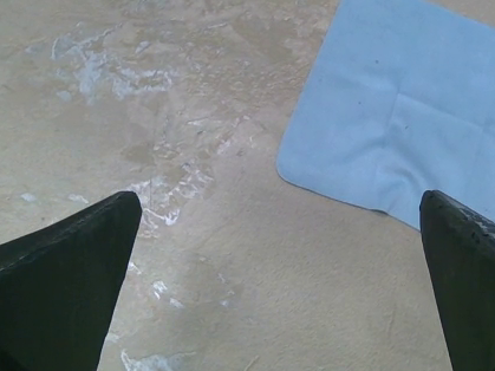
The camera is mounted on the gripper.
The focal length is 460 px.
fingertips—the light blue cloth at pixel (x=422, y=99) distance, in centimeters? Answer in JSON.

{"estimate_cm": 13.2}

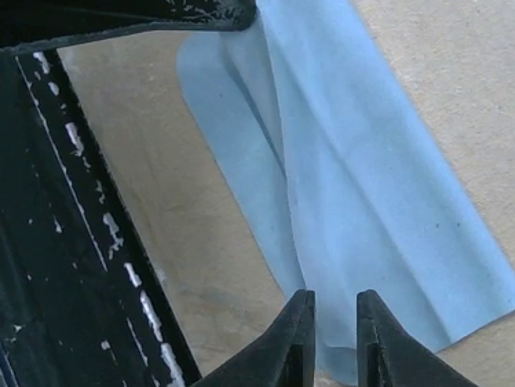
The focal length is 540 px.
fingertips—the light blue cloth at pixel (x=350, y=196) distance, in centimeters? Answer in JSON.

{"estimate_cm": 4.2}

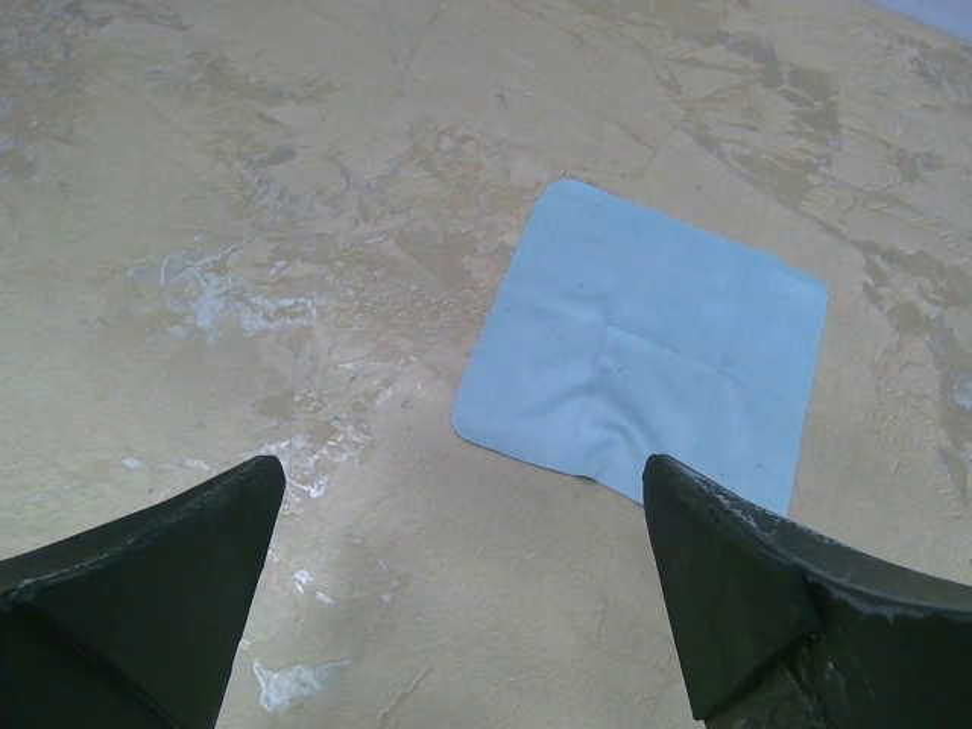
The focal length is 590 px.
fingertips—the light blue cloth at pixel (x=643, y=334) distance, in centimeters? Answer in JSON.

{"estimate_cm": 13.1}

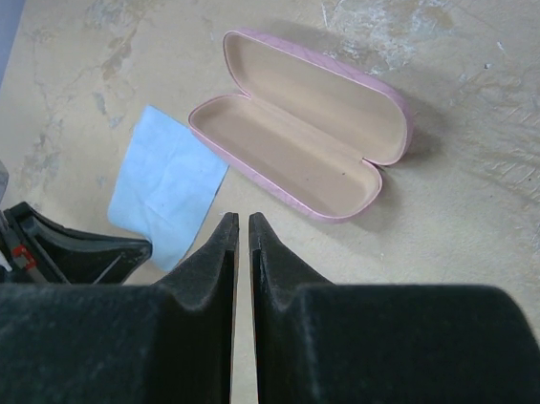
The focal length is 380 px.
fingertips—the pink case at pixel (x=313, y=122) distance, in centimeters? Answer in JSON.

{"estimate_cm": 15.5}

